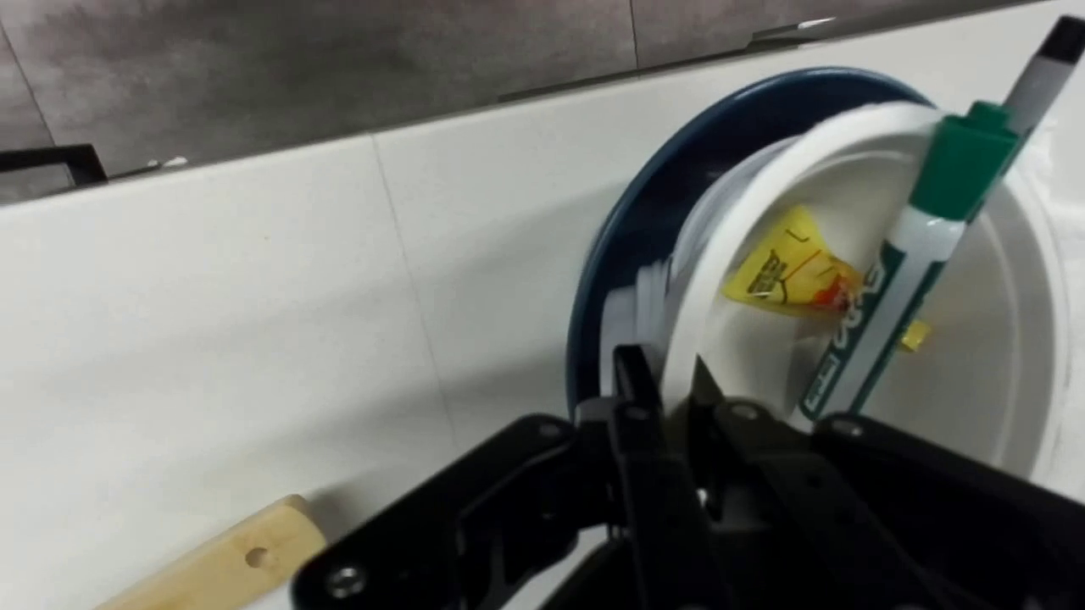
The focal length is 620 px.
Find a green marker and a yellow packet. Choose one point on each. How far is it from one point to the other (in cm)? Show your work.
Green marker: at (973, 145), depth ≈ 14.1 cm
Yellow packet: at (792, 280), depth ≈ 20.1 cm
Offset in the image plane ≈ 3.3 cm
Depth offset = 20.1 − 14.1 = 6.0 cm
Total distance = √(offset in the image plane² + depth offset²) = √(3.3² + 6.0²) = 6.8 cm
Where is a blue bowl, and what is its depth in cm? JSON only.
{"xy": [664, 200], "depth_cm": 19.8}
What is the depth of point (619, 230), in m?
0.194
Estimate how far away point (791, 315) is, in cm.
21.0
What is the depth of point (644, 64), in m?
1.113
